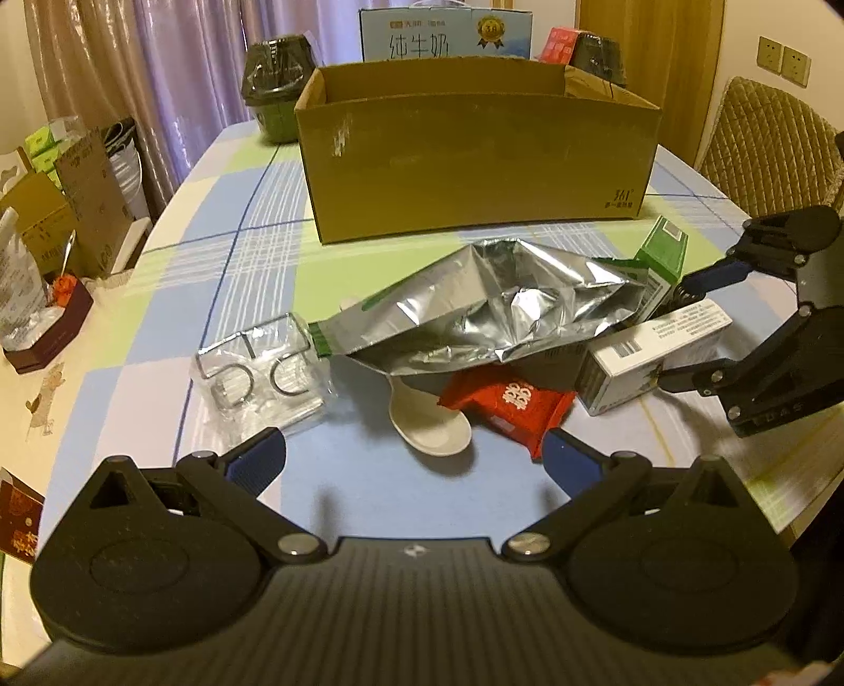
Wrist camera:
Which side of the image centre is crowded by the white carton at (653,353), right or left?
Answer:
Right.
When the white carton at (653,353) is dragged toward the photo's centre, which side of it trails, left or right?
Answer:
Right.
